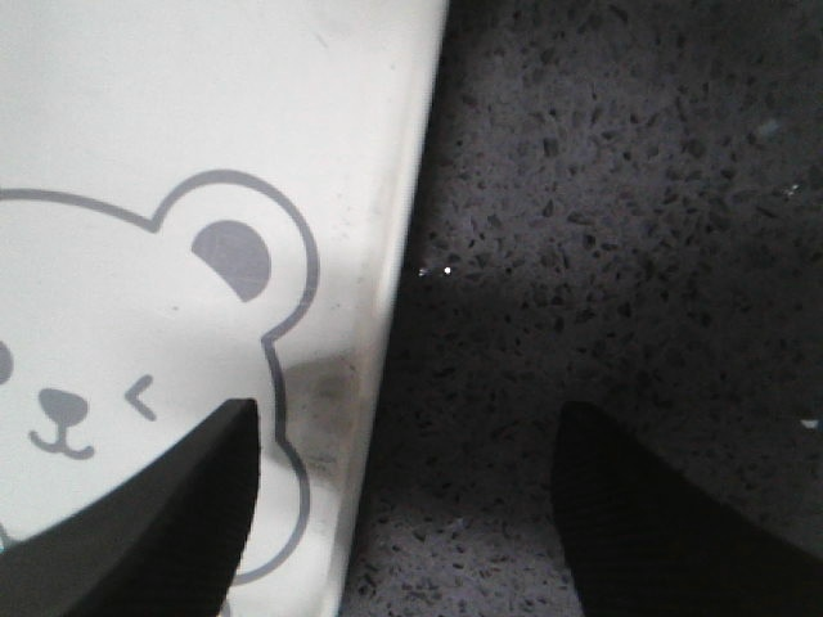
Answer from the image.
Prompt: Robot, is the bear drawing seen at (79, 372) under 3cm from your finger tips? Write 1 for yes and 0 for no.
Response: 0

